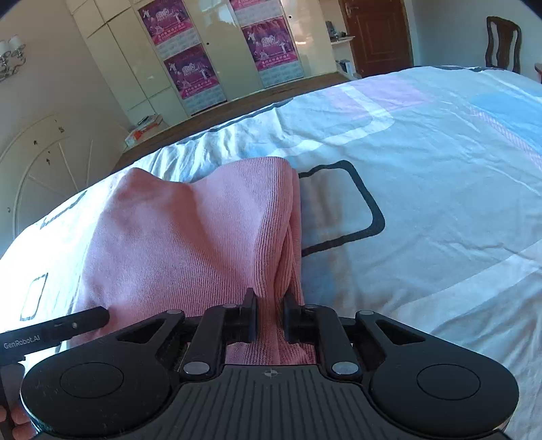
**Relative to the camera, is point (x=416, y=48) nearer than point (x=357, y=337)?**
No.

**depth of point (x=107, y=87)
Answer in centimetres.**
174.5 centimetres.

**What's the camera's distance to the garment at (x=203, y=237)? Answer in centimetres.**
18.3 centimetres.

